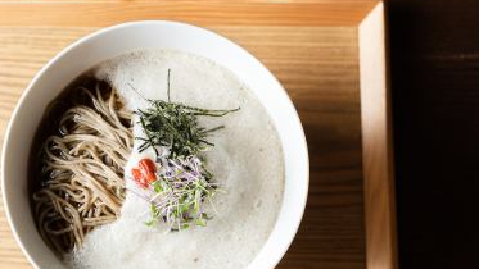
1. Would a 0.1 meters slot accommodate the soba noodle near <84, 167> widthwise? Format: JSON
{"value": true}
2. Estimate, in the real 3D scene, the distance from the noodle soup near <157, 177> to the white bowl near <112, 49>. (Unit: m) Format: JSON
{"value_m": 0.084}
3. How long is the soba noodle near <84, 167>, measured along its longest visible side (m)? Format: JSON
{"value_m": 0.113}
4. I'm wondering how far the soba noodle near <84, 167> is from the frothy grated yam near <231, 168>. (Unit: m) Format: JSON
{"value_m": 0.096}
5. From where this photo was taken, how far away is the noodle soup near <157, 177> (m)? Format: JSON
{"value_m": 0.581}
